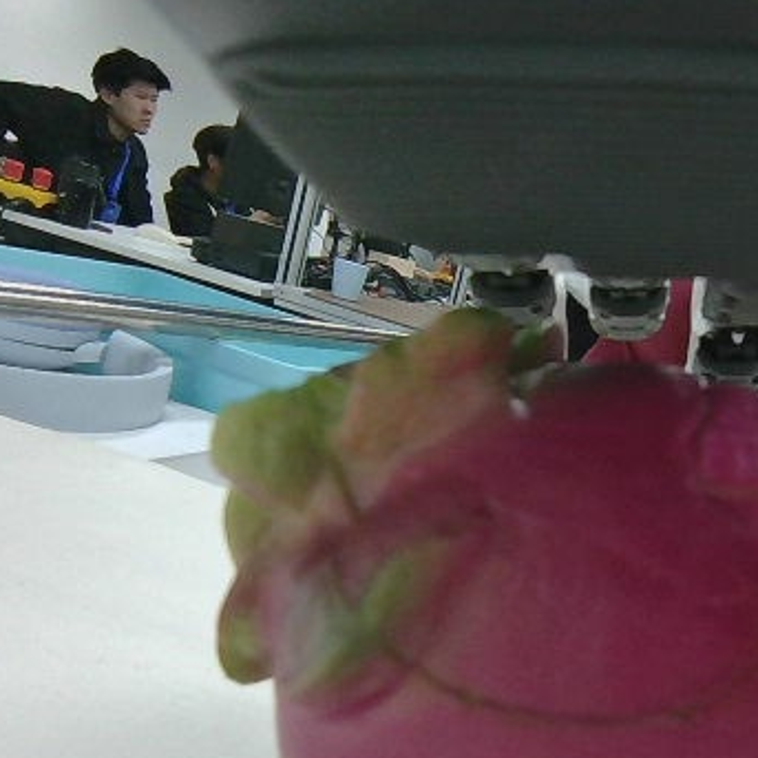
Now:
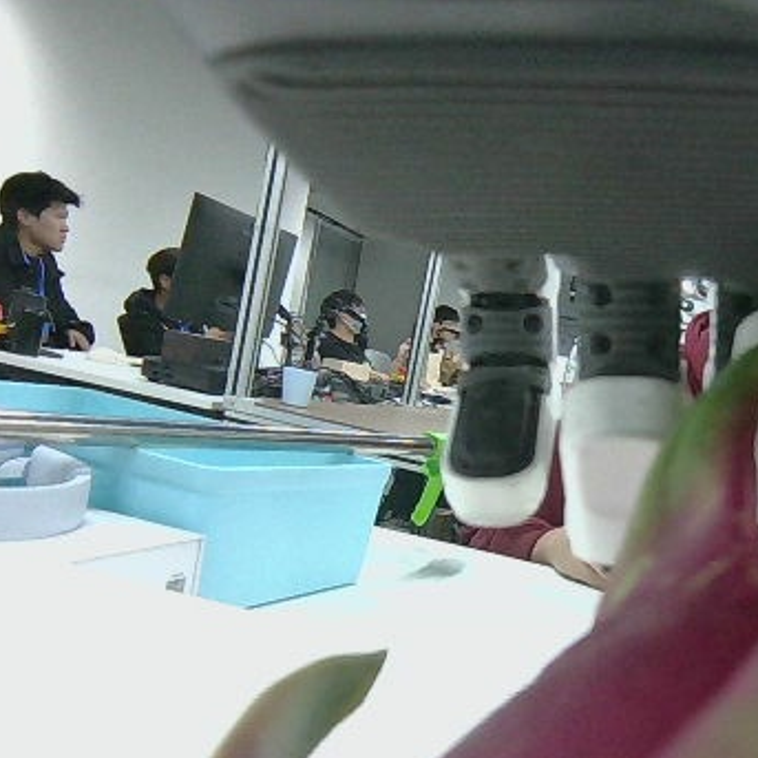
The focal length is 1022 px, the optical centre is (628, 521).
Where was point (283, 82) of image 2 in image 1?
on the gripper
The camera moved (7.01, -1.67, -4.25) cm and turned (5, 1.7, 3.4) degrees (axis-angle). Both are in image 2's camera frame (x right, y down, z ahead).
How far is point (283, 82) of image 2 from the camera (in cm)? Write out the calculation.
In image 1: it moves with the camera, so can't triangulate
Estimated depth ≈ 7.9 cm
